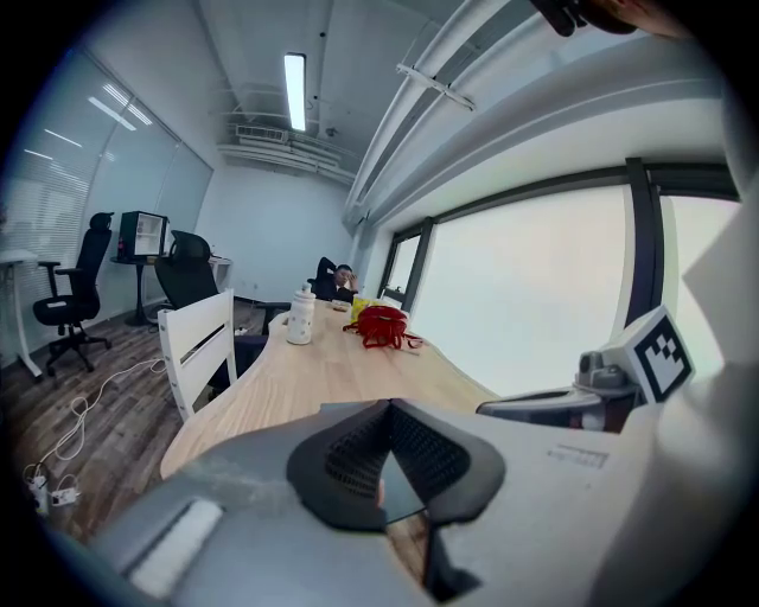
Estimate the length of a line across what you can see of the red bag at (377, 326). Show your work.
True size ≈ 27.4 cm
Edge pixels: (346, 325), (406, 327)
Size in pixels = √((406 − 346)² + (327 − 325)²) = 60 px
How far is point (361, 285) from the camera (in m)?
2.674
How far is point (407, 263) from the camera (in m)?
2.182
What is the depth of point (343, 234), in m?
3.265
